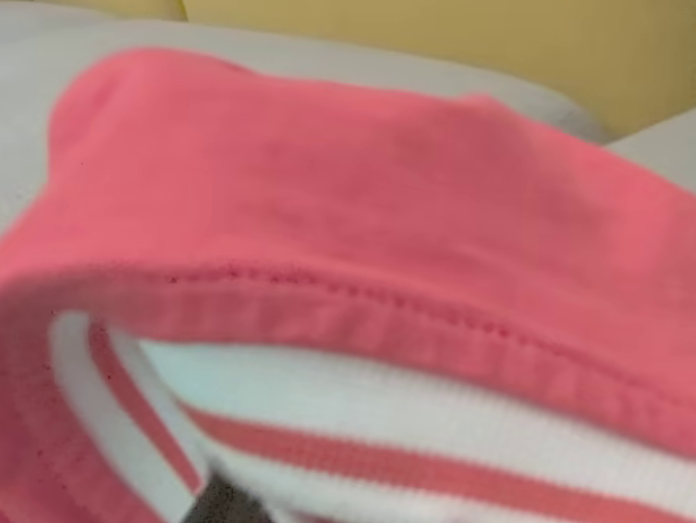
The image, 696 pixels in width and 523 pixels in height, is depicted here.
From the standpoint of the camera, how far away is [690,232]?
0.119m

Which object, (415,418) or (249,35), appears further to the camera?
(249,35)

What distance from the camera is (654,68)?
2.096 feet

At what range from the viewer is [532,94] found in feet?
2.155

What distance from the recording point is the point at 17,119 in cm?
74.7

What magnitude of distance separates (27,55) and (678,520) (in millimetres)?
1186

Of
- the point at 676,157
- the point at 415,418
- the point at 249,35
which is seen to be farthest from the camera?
the point at 249,35

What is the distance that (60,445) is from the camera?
0.093 metres

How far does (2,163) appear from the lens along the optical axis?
63.1 cm

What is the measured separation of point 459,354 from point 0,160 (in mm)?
640

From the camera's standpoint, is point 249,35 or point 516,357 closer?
point 516,357

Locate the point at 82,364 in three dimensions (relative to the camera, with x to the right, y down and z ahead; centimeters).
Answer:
(-3.0, 1.2, 9.1)

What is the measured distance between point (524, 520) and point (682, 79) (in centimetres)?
64.1

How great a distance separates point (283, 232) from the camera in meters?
0.075

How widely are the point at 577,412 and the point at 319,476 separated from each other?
0.97 inches

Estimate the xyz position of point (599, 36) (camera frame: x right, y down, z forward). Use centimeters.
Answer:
(21.6, -19.1, 66.8)

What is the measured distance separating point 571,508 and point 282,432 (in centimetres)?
2.8

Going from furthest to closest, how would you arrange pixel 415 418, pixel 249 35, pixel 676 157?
1. pixel 249 35
2. pixel 676 157
3. pixel 415 418

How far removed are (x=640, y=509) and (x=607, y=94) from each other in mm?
665

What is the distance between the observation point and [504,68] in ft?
2.545

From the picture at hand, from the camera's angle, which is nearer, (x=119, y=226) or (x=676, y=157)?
(x=119, y=226)

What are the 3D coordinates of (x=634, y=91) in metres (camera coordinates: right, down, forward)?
(0.244, -0.145, 0.656)

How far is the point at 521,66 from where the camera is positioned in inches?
29.77
